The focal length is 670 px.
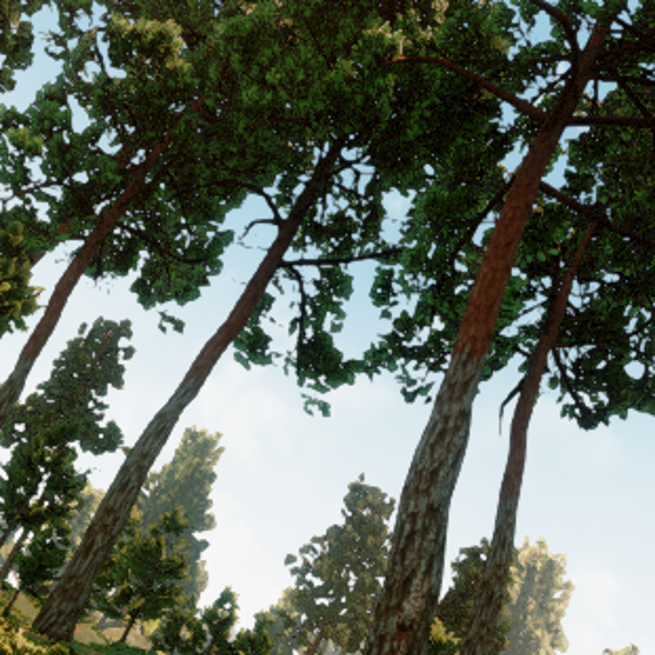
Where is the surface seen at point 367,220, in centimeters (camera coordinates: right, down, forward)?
(123, -375, 2551)

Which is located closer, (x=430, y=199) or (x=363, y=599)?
(x=430, y=199)

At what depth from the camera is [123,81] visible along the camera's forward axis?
1984 cm

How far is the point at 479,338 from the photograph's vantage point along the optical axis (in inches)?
474

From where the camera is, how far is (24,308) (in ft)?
93.4

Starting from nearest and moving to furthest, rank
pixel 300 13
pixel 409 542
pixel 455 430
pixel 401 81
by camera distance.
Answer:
1. pixel 409 542
2. pixel 455 430
3. pixel 401 81
4. pixel 300 13

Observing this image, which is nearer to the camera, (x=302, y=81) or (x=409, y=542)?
(x=409, y=542)

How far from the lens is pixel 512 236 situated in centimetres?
1385

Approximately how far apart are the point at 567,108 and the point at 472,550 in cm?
4731

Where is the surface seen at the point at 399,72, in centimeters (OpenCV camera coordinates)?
(181, -708, 2050)

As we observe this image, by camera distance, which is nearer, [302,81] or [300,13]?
[302,81]

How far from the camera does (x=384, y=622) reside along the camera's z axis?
882 centimetres

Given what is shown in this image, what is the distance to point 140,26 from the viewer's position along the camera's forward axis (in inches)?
750

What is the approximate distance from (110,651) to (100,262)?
40.2 feet

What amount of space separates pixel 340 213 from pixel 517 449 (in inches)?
418

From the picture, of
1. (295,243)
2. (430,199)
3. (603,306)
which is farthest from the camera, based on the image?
(295,243)

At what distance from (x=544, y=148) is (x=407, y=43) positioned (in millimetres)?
7370

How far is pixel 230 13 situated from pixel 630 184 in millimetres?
16254

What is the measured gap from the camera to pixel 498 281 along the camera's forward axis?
12971mm

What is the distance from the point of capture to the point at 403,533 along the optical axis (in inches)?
377

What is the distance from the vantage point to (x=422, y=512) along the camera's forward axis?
9.75 meters

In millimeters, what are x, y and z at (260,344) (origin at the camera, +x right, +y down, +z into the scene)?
(-2361, 636, 22311)

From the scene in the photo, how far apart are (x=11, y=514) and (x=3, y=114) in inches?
718
